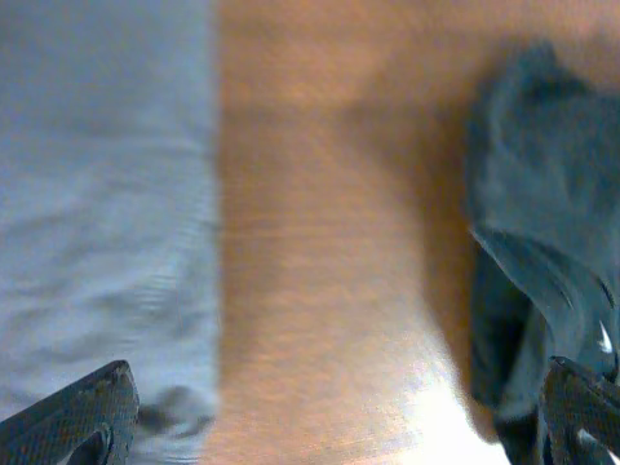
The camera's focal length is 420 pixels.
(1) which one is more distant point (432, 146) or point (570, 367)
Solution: point (432, 146)
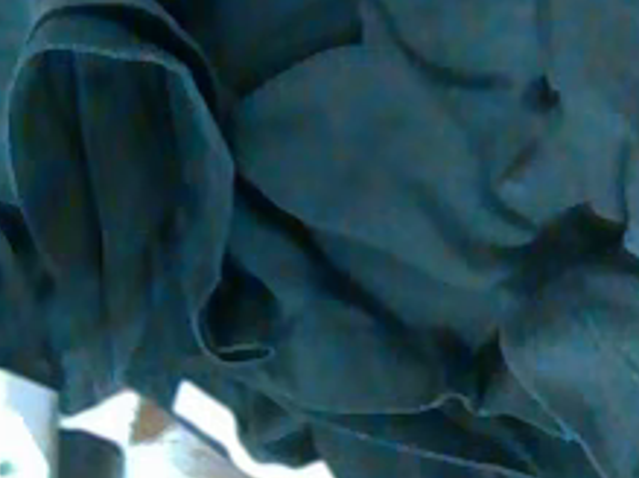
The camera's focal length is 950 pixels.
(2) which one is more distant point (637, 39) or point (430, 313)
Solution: point (430, 313)
